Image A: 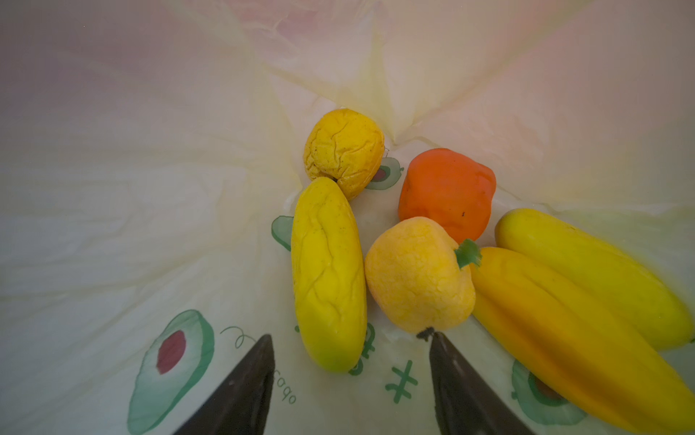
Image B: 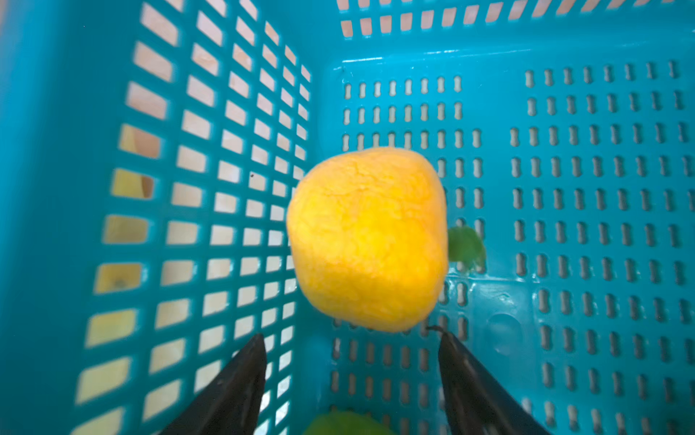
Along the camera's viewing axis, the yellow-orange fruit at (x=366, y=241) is 7.0 cm out.
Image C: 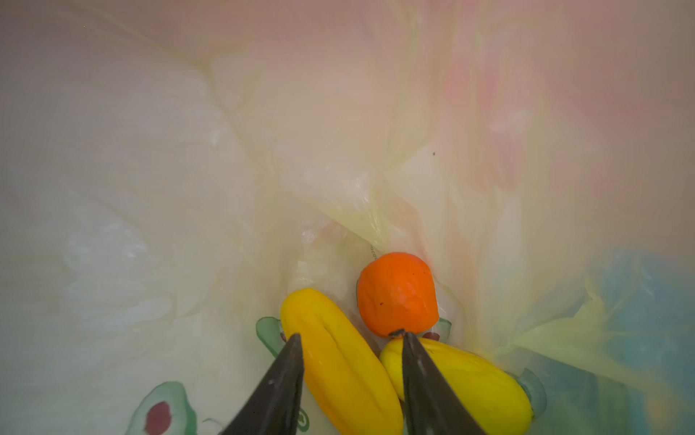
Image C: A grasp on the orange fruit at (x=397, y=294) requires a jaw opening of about 7.0 cm.
